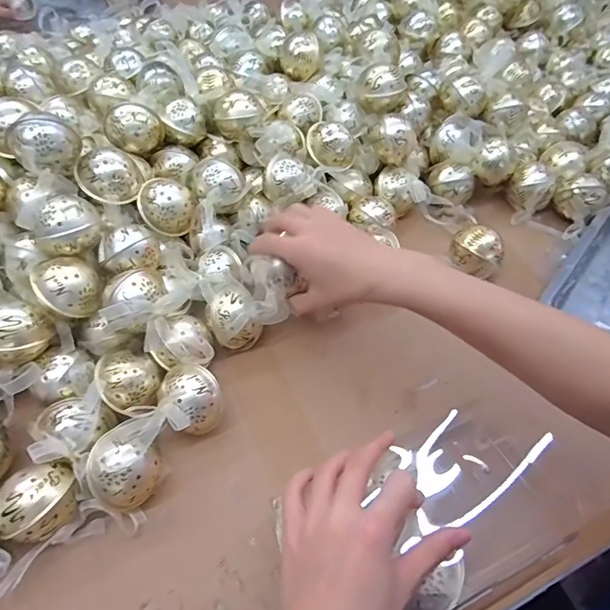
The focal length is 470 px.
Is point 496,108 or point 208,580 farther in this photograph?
point 496,108

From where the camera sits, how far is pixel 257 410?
417 millimetres

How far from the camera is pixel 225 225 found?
0.506 m

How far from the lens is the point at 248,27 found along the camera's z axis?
71.5 centimetres

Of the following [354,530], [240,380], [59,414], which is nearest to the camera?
[354,530]

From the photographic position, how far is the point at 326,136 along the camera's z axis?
0.520 meters

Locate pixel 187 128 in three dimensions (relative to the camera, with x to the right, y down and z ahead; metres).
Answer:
(-0.132, -0.197, 0.521)

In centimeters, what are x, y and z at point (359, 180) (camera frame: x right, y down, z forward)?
(6.2, -14.4, 53.9)

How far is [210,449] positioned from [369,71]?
450 mm

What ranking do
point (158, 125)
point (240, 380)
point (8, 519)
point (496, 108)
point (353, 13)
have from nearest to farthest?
point (8, 519), point (240, 380), point (158, 125), point (496, 108), point (353, 13)

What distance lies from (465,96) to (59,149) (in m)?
0.447

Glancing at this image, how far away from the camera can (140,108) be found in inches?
19.26

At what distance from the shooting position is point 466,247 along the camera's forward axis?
1.599ft

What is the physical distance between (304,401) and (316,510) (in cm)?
13.3

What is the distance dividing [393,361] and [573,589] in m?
0.905

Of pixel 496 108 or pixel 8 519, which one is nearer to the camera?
pixel 8 519

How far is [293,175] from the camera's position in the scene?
502mm

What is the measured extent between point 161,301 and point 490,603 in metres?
0.344

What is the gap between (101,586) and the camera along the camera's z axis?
13.44 inches

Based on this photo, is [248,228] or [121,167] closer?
[121,167]

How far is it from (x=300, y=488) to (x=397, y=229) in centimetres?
36.1

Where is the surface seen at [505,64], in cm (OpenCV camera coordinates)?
(25.6, -30.6, 59.4)

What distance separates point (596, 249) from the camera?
54.0 centimetres
